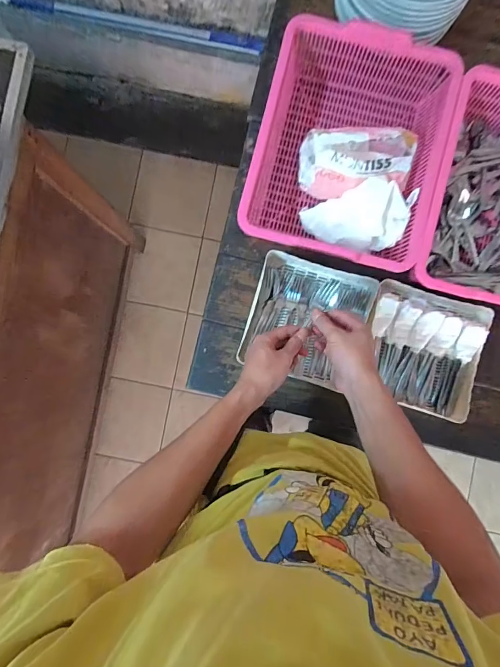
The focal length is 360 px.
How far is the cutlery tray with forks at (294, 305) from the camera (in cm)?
68.2
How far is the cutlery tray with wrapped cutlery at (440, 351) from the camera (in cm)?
66.6
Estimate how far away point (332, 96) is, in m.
0.612
